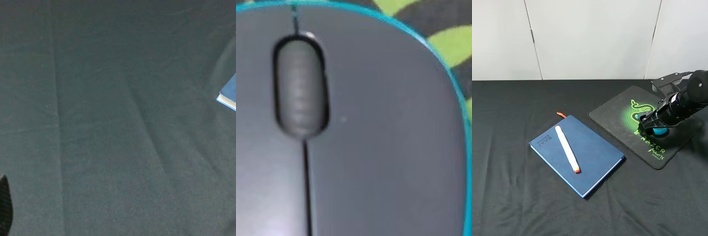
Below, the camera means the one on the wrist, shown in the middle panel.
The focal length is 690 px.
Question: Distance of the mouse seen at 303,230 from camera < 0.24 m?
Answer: Yep

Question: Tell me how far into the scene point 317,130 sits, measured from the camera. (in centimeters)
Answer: It's 10.4 cm away.

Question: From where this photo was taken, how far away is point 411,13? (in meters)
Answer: Approximately 0.139 m.

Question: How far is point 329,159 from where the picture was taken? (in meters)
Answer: It's roughly 0.102 m from the lens.

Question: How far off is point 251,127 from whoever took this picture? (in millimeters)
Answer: Depth: 103 mm.

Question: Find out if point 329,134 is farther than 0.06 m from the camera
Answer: Yep

